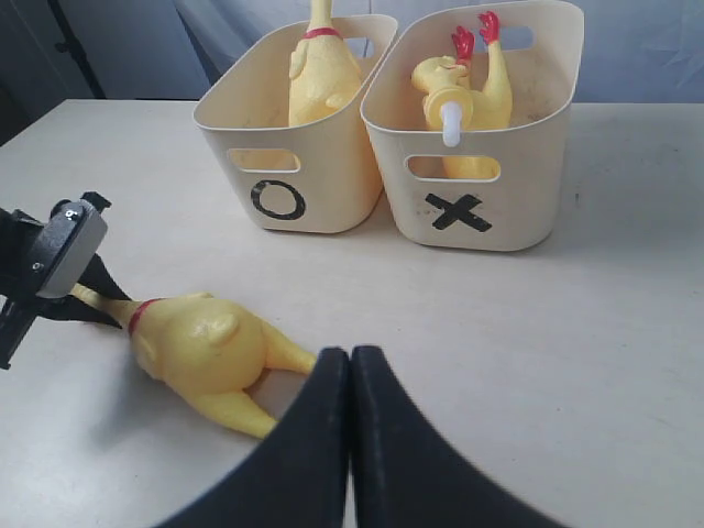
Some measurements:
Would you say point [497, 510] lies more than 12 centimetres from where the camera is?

no

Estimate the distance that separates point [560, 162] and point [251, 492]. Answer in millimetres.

About 447 millimetres, straight-line.

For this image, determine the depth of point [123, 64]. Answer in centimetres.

That's 142.5 centimetres.

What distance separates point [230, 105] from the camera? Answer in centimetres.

Maybe 60.1 centimetres.

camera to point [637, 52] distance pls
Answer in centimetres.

About 71.3 centimetres.

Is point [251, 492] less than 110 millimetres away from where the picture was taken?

yes

